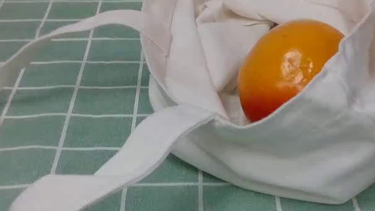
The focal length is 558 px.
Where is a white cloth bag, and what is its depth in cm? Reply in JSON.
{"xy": [296, 124], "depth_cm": 27.8}
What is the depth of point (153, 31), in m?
0.385
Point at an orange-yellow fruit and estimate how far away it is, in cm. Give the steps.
Position in the image: (286, 67)
Edges: (242, 106), (321, 22)
Apparent size = sqrt((321 - 242)^2 + (106 - 22)^2) = 115 px
Real size ≈ 7.1 cm
Depth = focal length * real size / apparent size = 558 * 7.1 / 115 = 34.5 cm
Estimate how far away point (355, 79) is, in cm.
29.1
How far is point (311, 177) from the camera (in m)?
0.312
